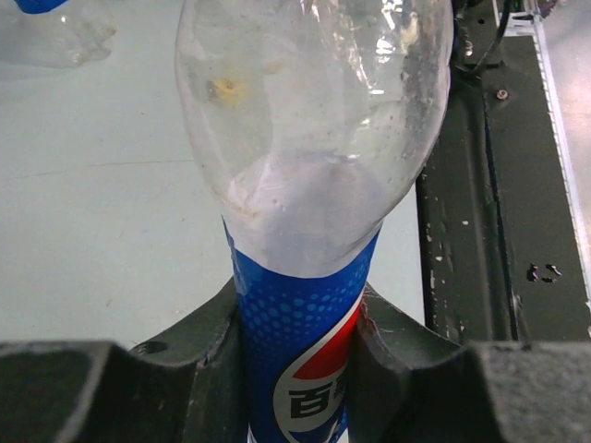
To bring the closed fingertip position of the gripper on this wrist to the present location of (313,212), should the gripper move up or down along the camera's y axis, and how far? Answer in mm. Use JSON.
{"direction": "up", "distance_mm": 20}

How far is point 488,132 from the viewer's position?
341 millimetres

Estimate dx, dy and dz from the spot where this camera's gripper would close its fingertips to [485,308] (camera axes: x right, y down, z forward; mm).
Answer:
(142, 48, 145)

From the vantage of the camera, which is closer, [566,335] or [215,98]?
[215,98]

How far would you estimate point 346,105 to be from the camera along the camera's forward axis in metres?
0.07

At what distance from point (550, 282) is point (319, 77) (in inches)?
12.09

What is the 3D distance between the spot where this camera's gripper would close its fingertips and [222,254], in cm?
18.0

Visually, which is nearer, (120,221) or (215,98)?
(215,98)

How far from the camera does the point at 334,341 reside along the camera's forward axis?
0.252 feet

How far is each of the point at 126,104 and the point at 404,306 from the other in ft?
0.99

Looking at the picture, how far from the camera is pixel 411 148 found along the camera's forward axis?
0.08 meters

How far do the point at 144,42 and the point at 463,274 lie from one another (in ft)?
1.19

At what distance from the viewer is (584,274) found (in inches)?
11.78

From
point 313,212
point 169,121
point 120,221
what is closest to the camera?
point 313,212

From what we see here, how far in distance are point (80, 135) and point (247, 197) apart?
0.34m

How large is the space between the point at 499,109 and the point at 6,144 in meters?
0.44

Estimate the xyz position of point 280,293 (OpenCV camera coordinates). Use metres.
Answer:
(-0.003, 0.014, 0.079)

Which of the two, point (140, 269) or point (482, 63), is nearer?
point (140, 269)

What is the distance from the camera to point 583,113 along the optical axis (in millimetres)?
348

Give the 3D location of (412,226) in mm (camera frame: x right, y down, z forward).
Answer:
(95, 4, 321)

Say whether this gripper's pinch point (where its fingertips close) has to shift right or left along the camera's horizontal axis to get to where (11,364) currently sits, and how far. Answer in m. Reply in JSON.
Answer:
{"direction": "left", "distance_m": 0.026}

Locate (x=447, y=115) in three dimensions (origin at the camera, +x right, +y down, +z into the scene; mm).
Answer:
(136, -95, 350)

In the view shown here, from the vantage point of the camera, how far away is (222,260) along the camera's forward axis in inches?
12.47

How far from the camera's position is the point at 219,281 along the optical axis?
1.023 ft

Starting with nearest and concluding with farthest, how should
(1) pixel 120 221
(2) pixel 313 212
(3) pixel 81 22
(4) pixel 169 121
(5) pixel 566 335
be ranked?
(2) pixel 313 212 → (5) pixel 566 335 → (1) pixel 120 221 → (4) pixel 169 121 → (3) pixel 81 22

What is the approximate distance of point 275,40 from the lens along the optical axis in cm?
7.0

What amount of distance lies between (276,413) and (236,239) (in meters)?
0.05
